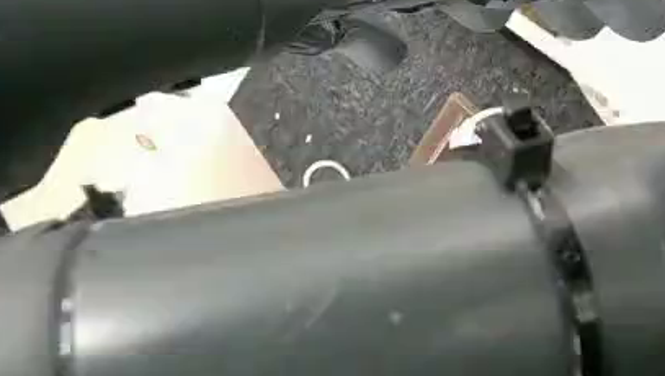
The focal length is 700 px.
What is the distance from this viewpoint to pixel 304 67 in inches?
34.11

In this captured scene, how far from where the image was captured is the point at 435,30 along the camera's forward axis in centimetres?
71.7

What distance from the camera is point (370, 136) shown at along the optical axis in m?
0.763

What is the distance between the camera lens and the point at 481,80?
0.663 m

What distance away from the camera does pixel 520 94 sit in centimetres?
62.7
